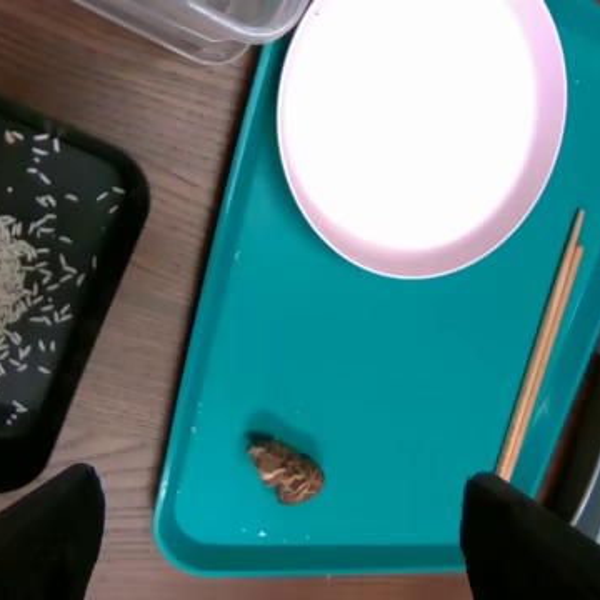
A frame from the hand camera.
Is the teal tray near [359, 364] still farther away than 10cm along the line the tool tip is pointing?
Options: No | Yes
Yes
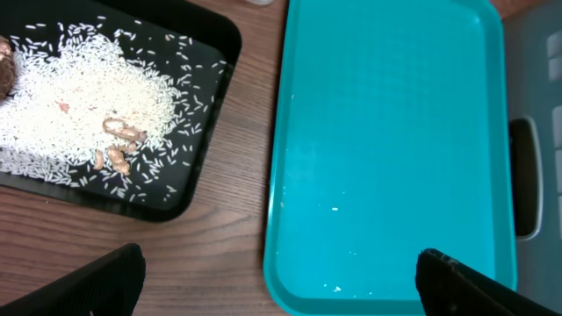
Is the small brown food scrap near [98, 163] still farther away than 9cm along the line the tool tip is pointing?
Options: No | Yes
Yes
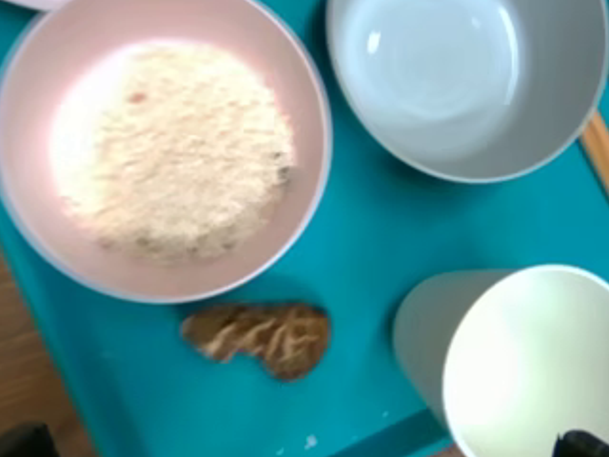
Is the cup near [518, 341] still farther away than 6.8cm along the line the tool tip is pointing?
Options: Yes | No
Yes
